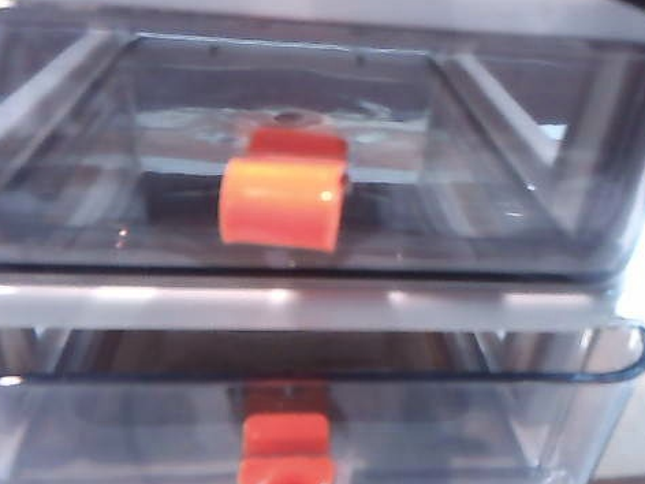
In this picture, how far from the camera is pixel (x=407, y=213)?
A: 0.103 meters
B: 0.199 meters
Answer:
A: 0.103 meters
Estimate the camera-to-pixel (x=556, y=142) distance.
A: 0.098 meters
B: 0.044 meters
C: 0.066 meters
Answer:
A: 0.098 meters
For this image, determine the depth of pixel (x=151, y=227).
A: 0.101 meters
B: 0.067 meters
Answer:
A: 0.101 meters
